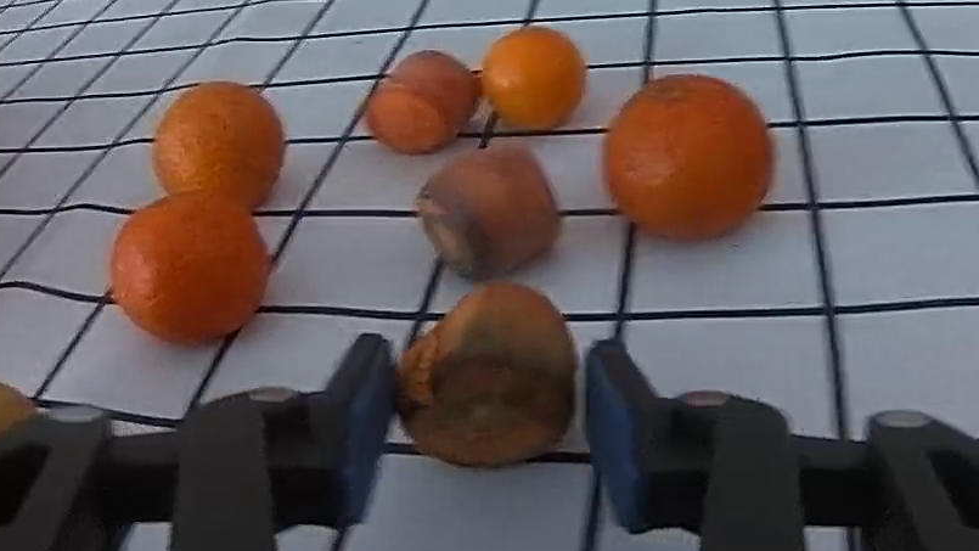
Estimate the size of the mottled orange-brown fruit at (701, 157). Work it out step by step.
Real size: about 4.1 cm
Edges: (603, 157), (772, 157)
Size in the image = 772 - 603 = 169 px
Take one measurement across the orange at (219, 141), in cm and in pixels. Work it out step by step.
Real size: about 3.8 cm
Edges: (155, 129), (283, 154)
Size in the image = sqrt((283 - 155)^2 + (154 - 129)^2) = 130 px
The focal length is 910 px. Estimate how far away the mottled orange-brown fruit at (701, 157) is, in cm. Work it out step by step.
Distance from the camera = focal length * real size / size in the image = 910 * 4.1 / 169 = 22.1 cm
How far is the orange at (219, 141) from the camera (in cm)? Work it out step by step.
Distance from the camera = focal length * real size / size in the image = 910 * 3.8 / 130 = 26.6 cm
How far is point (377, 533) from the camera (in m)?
0.16
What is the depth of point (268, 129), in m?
0.25
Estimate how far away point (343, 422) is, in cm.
10.1
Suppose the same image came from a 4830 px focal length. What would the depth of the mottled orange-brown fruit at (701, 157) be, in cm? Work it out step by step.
Distance from the camera = focal length * real size / size in the image = 4830 * 4.1 / 169 = 117.2 cm
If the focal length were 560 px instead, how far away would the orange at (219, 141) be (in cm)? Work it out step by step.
Distance from the camera = focal length * real size / size in the image = 560 * 3.8 / 130 = 16.4 cm
